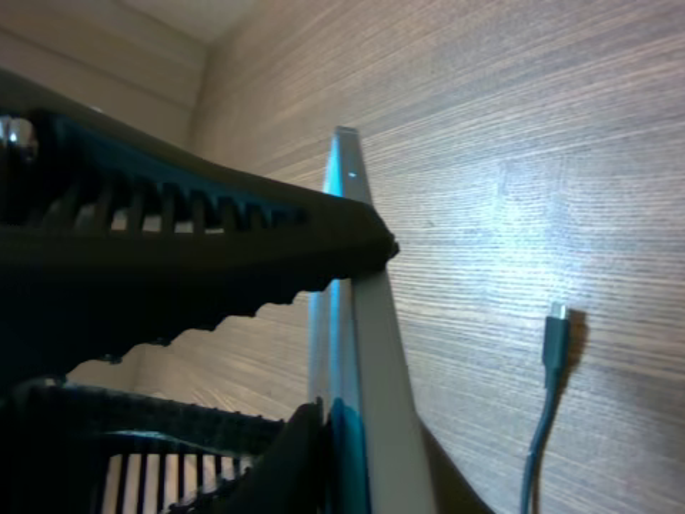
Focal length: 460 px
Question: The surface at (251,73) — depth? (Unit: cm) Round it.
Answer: 60 cm

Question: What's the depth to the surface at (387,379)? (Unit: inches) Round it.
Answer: 3 in

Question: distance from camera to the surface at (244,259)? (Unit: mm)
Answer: 68 mm

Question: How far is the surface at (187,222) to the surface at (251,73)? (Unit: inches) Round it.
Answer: 23 in

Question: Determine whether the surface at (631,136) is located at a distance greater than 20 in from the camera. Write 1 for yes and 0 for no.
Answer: 0

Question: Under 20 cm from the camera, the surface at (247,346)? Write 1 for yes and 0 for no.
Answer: 0

